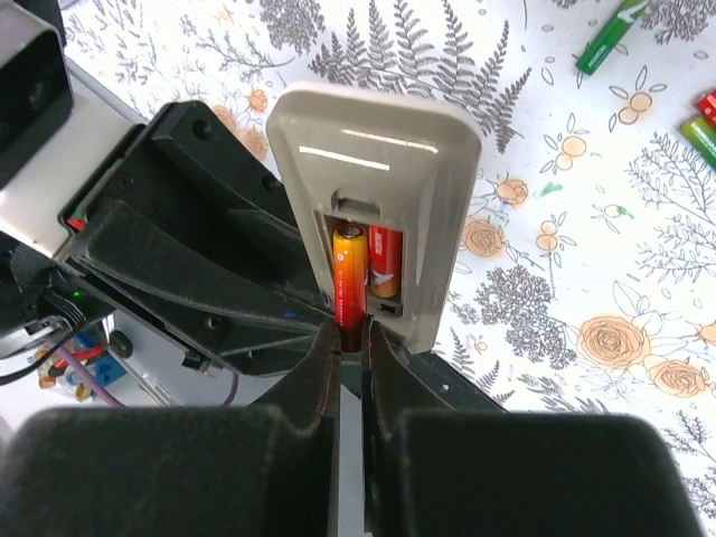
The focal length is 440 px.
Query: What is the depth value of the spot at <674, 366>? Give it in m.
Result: Looks like 0.265 metres.
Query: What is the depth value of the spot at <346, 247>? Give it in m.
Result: Looks like 0.121 metres.
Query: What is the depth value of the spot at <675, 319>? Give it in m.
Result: Looks like 0.254 metres.
